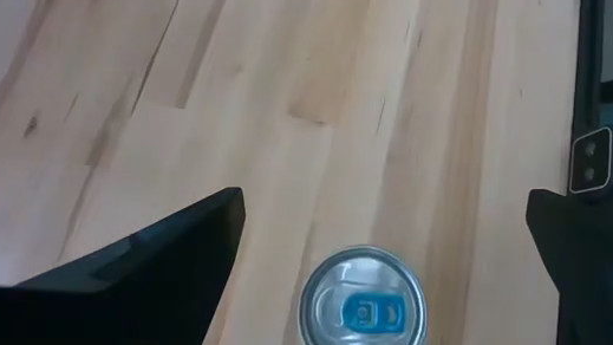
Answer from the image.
> Tell me how far the end effector's fingertips are from the upright silver can at <363, 306>. Reply in plain English.
The upright silver can at <363, 306> is 6.5 centimetres away.
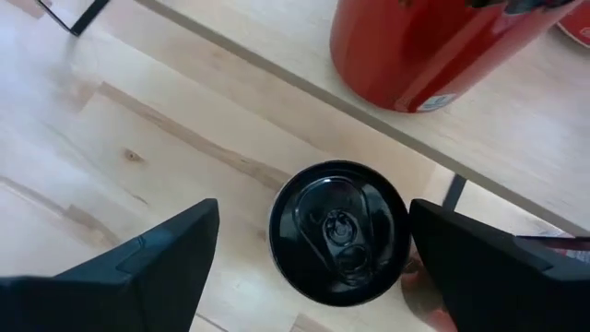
> Tell me how far the end effector's fingertips are from the black-topped can at <338, 231>. Reply in plain English.
The black-topped can at <338, 231> is 1.1 centimetres away.
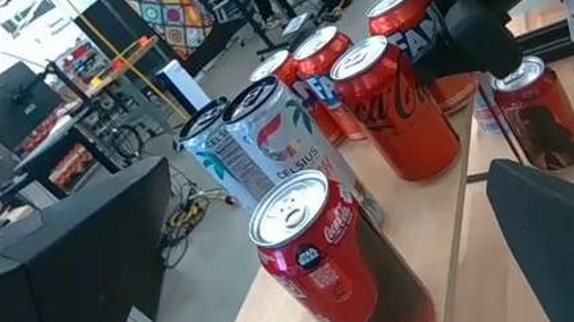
> Tell me how far the end effector's fingertips are from the tall white can at <276, 143>. Reply in plain English.
The tall white can at <276, 143> is 20.3 centimetres away.
